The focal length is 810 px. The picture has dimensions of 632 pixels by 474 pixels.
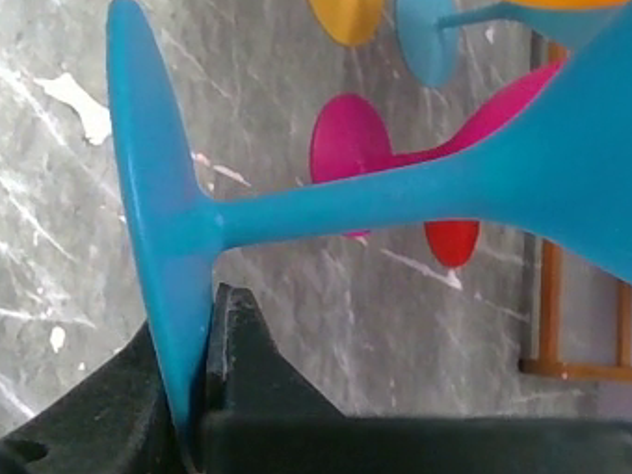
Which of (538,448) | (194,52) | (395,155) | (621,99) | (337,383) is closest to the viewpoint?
(538,448)

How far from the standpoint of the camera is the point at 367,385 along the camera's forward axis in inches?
17.13

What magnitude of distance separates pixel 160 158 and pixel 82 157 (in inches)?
7.03

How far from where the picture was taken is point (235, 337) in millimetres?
116

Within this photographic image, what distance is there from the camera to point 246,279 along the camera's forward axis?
0.359 metres

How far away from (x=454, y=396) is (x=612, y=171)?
1.351 ft

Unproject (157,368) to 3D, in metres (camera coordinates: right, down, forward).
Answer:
(-0.021, 0.017, 0.103)

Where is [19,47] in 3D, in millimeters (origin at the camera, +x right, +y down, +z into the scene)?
(-101, -65, 264)

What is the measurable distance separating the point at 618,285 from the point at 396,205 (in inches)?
25.68

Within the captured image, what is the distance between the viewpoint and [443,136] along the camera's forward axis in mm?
510

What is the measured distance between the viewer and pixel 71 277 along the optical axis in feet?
0.923

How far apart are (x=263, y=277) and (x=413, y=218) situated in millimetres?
237

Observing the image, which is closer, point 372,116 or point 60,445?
point 60,445

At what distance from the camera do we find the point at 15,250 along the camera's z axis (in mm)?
263

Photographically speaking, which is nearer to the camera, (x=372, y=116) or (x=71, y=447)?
(x=71, y=447)

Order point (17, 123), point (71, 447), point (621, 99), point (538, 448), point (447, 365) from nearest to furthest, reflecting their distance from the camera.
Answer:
point (538, 448)
point (71, 447)
point (621, 99)
point (17, 123)
point (447, 365)

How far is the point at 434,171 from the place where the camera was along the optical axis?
0.133 m

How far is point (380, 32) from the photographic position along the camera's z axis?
45.1 cm

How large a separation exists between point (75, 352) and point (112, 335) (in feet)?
0.058

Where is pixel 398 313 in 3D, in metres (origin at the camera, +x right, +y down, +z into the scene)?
(0.045, 0.042, 0.462)

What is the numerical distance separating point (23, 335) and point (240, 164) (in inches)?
5.09

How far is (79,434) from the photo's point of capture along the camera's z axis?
8.0cm
